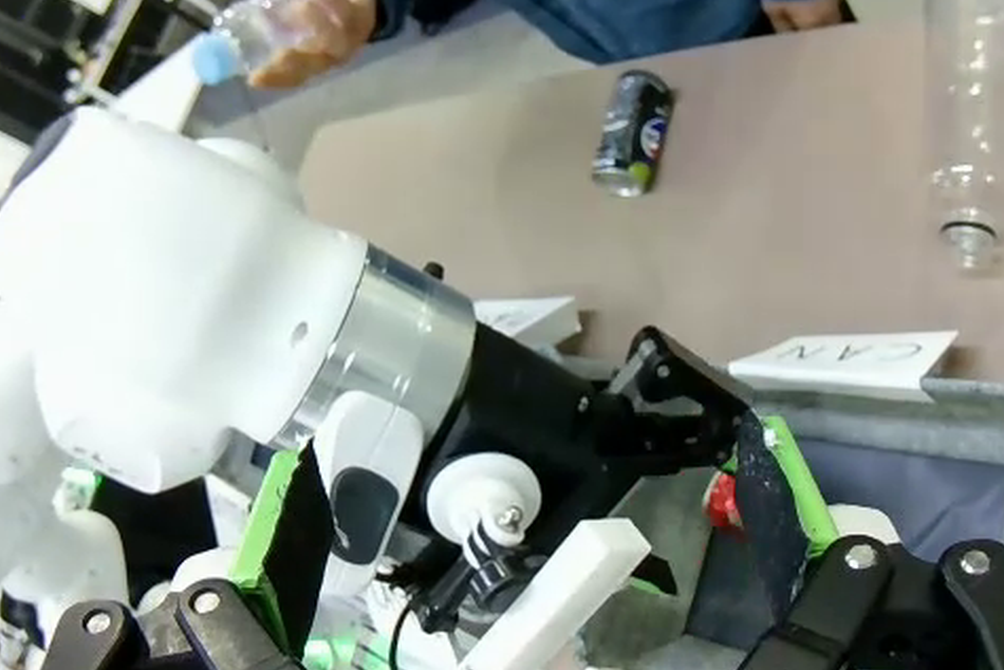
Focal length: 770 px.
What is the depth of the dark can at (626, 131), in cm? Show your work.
Actual size ≈ 5.9 cm
Opposite edges: (604, 125), (663, 141)
Apparent size = sqrt((663 - 604)^2 + (141 - 125)^2) = 61 px
Depth = focal length * actual size / apparent size = 770 * 5.9 / 61 = 74.5 cm
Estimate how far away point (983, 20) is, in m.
0.505
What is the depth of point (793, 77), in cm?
64.6
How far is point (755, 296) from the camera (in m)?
0.592
